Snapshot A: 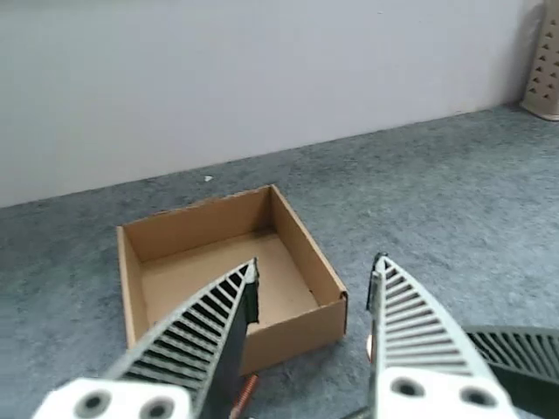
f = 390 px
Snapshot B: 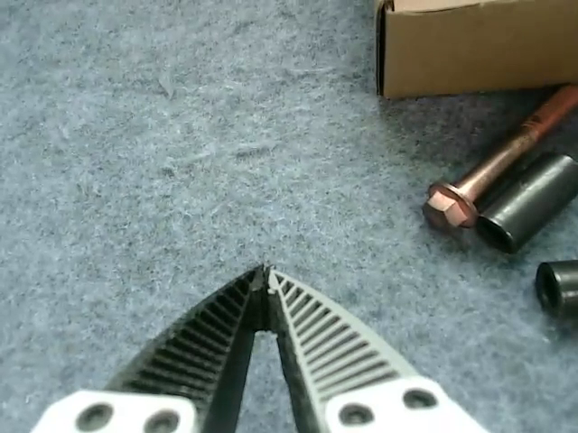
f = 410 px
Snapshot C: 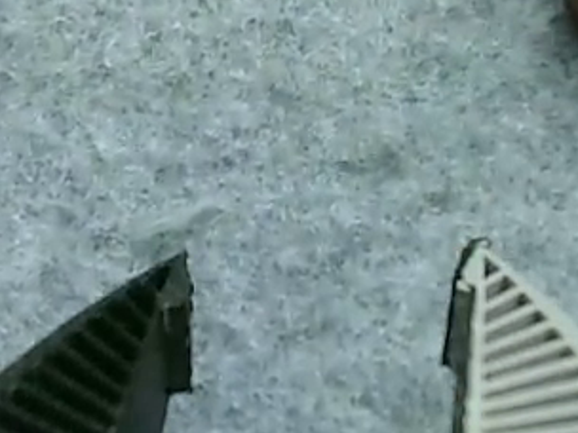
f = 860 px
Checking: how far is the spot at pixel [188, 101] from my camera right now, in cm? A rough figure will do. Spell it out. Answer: fifteen centimetres
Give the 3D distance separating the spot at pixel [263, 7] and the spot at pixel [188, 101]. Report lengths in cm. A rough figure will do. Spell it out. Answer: two centimetres
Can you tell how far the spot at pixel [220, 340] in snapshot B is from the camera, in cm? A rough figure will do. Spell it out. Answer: ten centimetres
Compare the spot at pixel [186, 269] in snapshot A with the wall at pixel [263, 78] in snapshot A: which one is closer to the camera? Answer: the spot at pixel [186, 269] in snapshot A
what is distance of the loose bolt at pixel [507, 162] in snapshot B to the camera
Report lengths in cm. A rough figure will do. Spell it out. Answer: fifteen centimetres
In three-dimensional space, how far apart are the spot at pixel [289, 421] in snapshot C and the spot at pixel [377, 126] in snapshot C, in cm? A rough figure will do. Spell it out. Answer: five centimetres
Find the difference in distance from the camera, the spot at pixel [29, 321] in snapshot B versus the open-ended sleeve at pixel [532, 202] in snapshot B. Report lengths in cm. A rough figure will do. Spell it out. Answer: four centimetres
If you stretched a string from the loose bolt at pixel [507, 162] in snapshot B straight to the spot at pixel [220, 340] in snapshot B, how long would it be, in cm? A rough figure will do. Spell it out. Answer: twelve centimetres
